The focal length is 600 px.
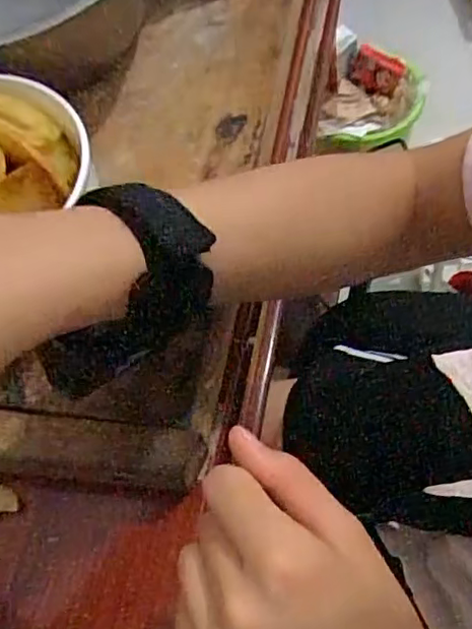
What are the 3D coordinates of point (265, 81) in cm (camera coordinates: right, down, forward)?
(2.4, -14.7, 43.4)

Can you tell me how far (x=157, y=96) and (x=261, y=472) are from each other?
0.298 metres

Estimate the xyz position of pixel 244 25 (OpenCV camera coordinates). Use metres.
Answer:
(0.011, -0.187, 0.454)

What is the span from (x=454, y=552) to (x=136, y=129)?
37.5 centimetres

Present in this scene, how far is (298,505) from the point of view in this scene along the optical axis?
0.203 m

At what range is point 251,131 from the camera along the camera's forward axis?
0.401 metres

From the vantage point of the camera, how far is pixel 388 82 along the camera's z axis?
1173mm

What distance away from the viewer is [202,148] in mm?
401

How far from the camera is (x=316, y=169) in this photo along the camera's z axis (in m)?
0.303

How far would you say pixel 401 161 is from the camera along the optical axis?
1.043 feet

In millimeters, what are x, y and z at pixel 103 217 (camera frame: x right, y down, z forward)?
(-46, -32, 240)

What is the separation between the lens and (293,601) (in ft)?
0.543

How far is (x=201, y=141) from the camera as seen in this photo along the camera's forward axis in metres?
0.404

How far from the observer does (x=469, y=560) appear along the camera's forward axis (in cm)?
41.9

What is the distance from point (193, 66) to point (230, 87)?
0.030 meters
